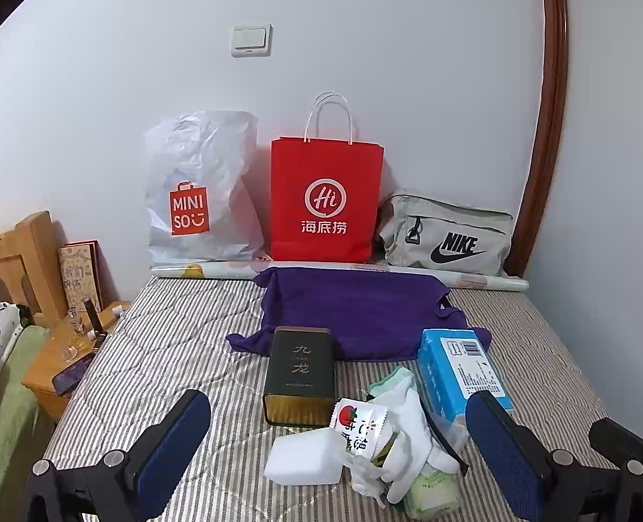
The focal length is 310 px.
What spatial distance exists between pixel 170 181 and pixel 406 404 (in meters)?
0.570

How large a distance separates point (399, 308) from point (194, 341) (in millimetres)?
375

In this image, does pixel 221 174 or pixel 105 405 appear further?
pixel 221 174

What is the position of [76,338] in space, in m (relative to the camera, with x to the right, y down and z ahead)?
(-0.690, 0.182, 0.628)

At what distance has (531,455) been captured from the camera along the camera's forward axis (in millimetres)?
55

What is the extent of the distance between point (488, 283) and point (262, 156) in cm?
61.6

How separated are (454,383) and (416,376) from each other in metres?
0.091

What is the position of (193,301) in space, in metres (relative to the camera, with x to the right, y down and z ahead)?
(-0.245, 0.071, 0.543)

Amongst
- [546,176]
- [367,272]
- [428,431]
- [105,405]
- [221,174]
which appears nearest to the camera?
[428,431]

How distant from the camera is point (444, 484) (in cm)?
23.5

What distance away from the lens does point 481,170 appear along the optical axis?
734 millimetres

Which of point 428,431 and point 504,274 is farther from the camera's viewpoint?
point 504,274

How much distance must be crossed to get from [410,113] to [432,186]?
202mm

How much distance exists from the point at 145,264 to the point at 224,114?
1.657 ft

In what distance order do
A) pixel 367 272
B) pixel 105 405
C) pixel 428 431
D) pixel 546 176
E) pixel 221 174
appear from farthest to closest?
pixel 546 176 → pixel 367 272 → pixel 221 174 → pixel 105 405 → pixel 428 431

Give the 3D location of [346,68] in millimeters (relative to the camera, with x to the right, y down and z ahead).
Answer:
(50, -455, 612)

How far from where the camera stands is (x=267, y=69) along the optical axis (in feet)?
1.973

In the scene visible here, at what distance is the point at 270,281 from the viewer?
55.5cm

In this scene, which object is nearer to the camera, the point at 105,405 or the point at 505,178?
the point at 105,405

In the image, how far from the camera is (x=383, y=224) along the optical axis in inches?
27.93

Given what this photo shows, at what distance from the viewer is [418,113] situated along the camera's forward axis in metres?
0.666

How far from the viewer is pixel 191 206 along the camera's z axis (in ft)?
1.823

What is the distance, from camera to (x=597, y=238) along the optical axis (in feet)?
1.700
